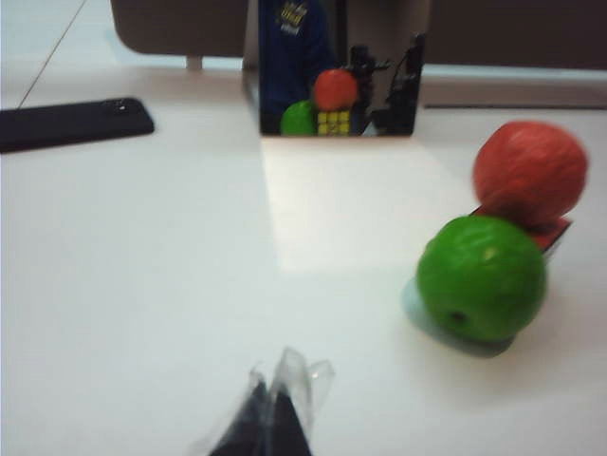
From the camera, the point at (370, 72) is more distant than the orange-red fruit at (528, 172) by 23 centimetres.
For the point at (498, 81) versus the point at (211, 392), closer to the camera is the point at (211, 392).
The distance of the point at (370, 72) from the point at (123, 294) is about 37 centimetres.
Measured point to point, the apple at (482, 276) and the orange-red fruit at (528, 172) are 8 centimetres apart.
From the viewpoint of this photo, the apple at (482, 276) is 26 centimetres away.
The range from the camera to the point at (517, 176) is 28 centimetres.
